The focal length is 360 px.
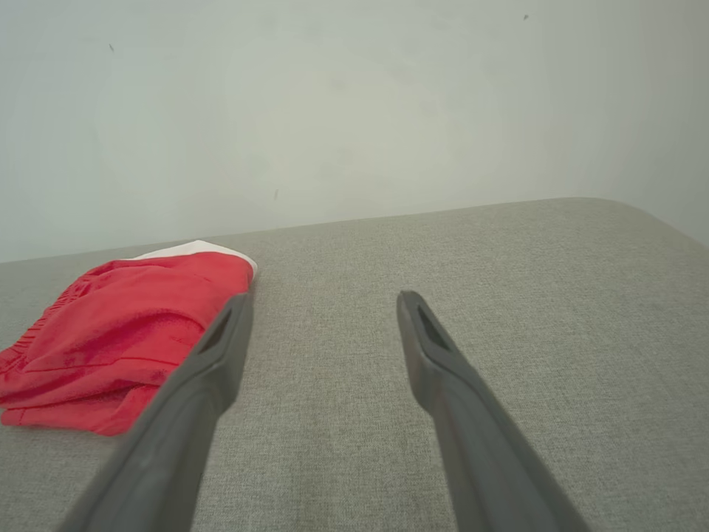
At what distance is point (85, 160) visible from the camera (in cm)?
57.8

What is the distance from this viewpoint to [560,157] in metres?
0.590

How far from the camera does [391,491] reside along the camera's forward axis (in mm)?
168

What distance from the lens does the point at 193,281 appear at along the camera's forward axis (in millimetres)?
250

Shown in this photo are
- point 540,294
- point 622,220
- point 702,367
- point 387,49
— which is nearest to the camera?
point 702,367

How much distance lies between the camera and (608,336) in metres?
0.239

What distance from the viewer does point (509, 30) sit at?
51.4 cm

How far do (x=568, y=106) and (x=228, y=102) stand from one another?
0.507 m

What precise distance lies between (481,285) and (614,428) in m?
0.136

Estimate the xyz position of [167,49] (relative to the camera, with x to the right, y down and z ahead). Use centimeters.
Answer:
(-26.7, -30.9, 51.2)

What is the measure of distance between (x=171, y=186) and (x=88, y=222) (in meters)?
0.183

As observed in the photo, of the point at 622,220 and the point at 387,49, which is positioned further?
the point at 387,49

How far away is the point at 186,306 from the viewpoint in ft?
0.737

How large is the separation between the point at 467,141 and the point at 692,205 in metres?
0.417

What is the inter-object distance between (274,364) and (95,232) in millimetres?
589

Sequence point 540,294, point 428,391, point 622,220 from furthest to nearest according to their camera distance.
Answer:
point 622,220 → point 540,294 → point 428,391

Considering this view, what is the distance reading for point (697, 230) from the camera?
645mm

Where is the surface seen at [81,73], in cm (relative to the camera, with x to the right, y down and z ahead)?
(-40.7, -28.8, 52.2)

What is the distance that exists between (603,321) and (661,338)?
0.034 m

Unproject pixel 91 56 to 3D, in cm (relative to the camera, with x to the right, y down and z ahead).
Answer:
(-38.3, -30.6, 51.3)

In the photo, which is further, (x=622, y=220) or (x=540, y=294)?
(x=622, y=220)

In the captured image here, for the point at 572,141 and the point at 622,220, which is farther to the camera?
the point at 572,141

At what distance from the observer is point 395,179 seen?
60.1 centimetres
